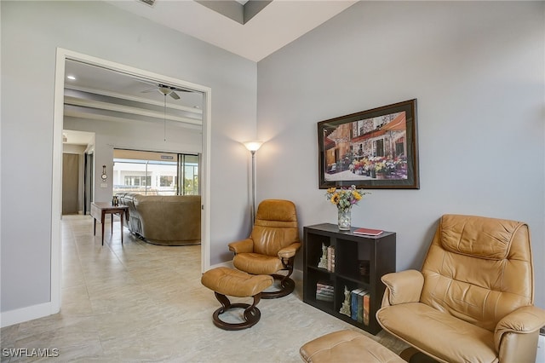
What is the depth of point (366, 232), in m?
2.408
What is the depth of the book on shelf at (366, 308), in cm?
219.2
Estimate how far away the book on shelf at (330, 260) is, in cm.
257.0
